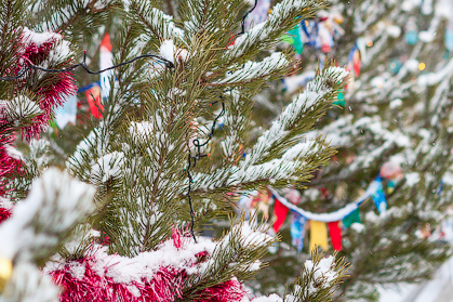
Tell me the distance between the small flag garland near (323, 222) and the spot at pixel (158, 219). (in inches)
63.9 in
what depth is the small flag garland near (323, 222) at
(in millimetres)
2900 mm
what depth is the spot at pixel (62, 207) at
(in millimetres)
834 mm
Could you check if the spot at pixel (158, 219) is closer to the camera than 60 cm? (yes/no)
No
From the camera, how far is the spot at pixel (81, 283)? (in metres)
1.226 m
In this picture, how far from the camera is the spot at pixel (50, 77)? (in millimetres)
1391 mm
